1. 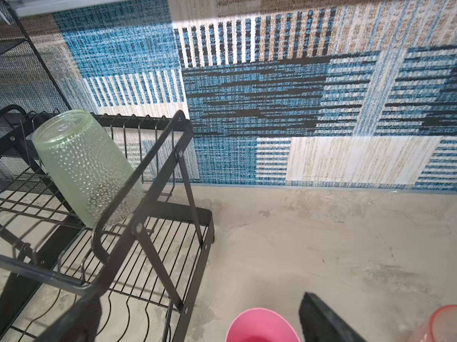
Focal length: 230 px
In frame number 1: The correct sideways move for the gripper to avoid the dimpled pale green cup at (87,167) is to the right.
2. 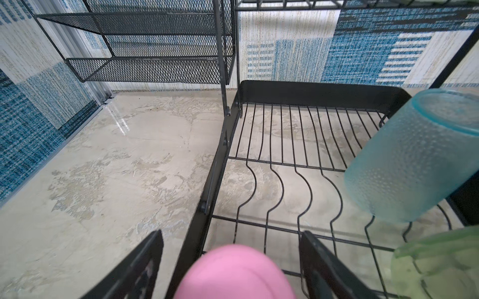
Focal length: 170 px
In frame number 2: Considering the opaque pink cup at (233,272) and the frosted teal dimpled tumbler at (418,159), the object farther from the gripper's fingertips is the frosted teal dimpled tumbler.
